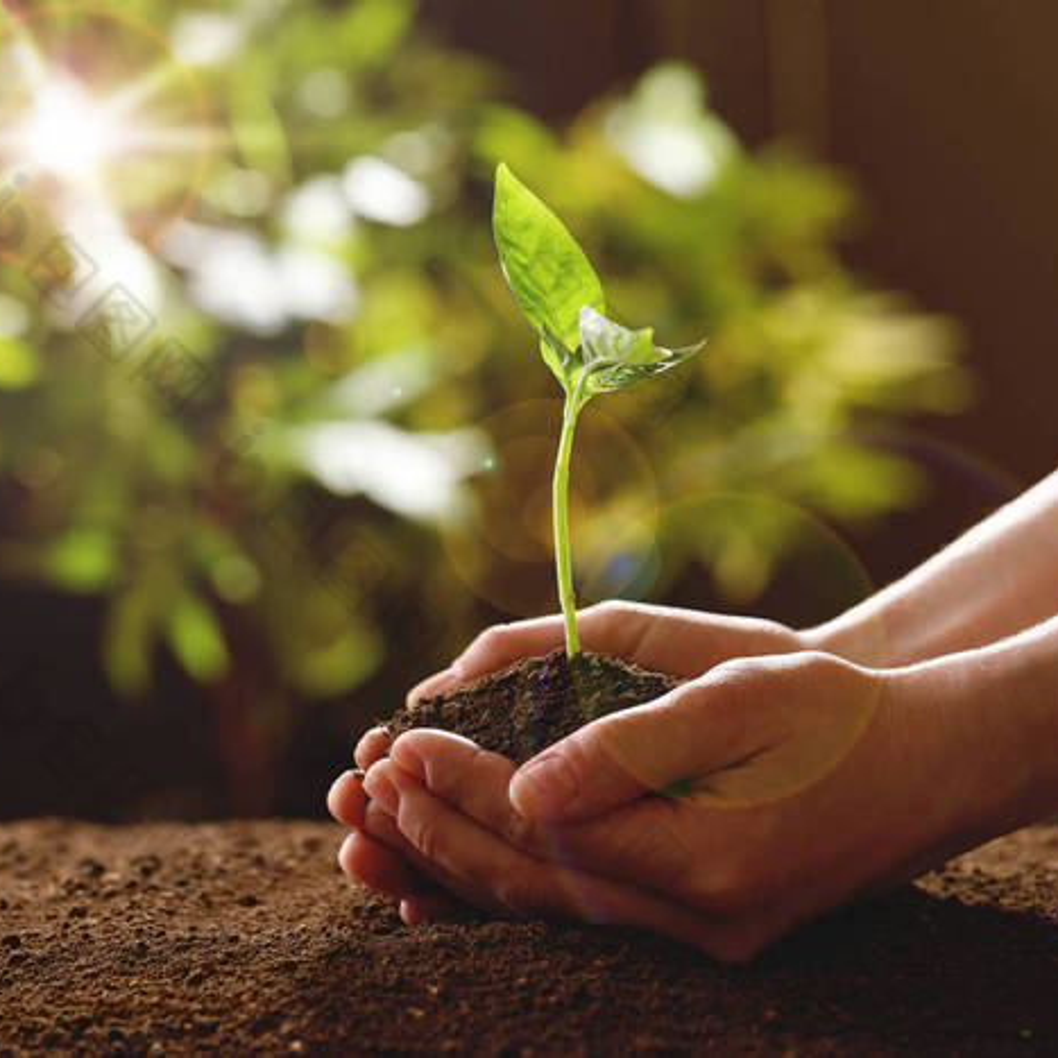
Operator: The mound of soil in hands at pixel <535, 701> from the plant stem at pixel <562, 515>, distance? Give it in millimeters.
Robot: 52 mm
Operator: What's the distance between the surface at <941, 816> and the green sprout at pixel <567, 336>? Give it in millimeters.
Robot: 153 mm
Operator: Give me the range from the camera to the mound of soil in hands at pixel <535, 701>. Give it in millimeters.
Robot: 505 mm
Operator: How far into the scene is the surface at <653, 732>, counting from the camera? Give it in millimeters.
Robot: 451 mm
Operator: distance camera the plant stem at pixel <562, 515>
Give it in millimeters.
Robot: 493 mm
Operator: From the viewpoint of this shot, is the green sprout under 360 mm away? (Y/N)
Robot: N
Operator: Quick one: depth of the surface at <504, 721>? Give it in millimeters.
Robot: 508 mm
Operator: What's the z-distance of the surface at <941, 816> from the camera? Give it in millimeters.
Robot: 460 mm
